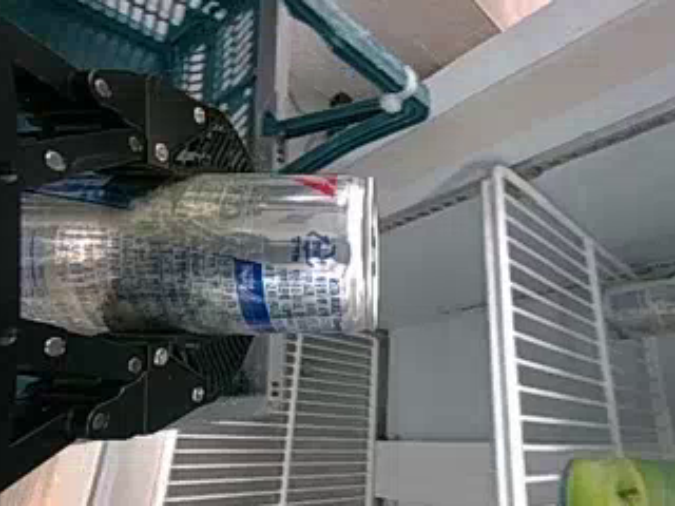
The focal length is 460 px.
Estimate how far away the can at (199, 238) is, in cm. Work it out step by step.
Actual span ≈ 5.0 cm
Edge pixels: (199, 176), (199, 332)
Span in the image = 332 - 176 = 156 px
Depth = focal length × actual span / span in the image = 460 × 5.0 / 156 = 14.7 cm
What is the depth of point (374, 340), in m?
0.824
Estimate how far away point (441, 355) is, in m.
0.744
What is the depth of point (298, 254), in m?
0.135
